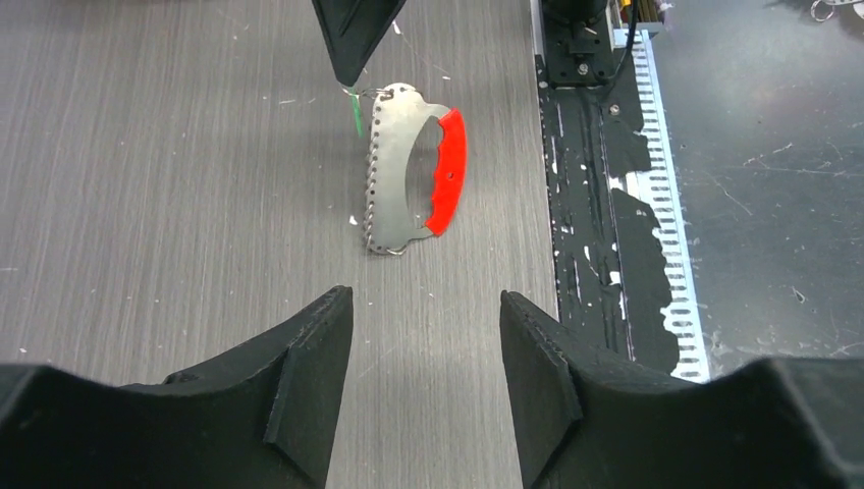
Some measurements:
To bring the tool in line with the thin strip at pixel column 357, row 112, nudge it left.
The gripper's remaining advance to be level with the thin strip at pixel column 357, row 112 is 12.5 in.
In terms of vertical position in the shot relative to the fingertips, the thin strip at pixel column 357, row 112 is further up.
